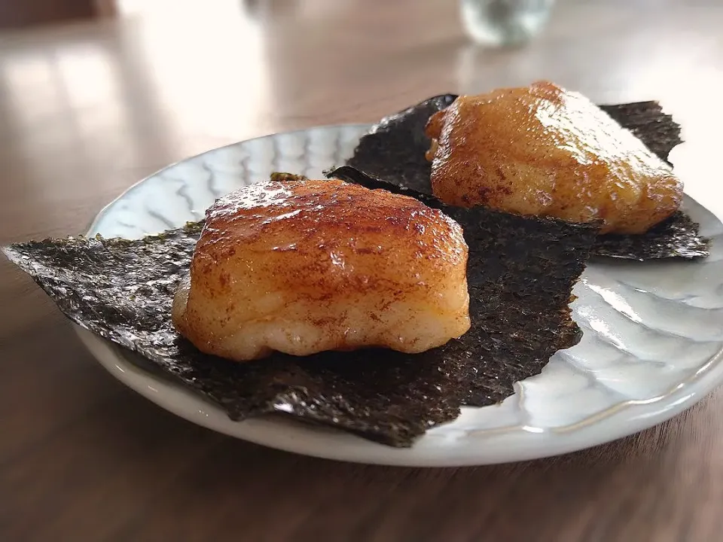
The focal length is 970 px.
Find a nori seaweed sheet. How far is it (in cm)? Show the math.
Position in the image: (642, 118)
Opposite edges: (364, 136), (696, 223)
Apparent size = √((696 - 364)² + (223 - 136)²) = 343 px
True size ≈ 9.1 cm
Depth = focal length × true size / apparent size = 970 × 9.1 / 343 = 25.7 cm
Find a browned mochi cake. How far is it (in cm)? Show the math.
Position in the image: (324, 272)
Opposite edges: (181, 283), (464, 267)
Apparent size = √((464 - 181)² + (283 - 267)²) = 283 px
True size ≈ 5.2 cm
Depth = focal length × true size / apparent size = 970 × 5.2 / 283 = 17.8 cm
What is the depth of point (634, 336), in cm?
18.7
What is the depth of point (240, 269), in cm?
17.6
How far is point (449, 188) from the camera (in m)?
0.224
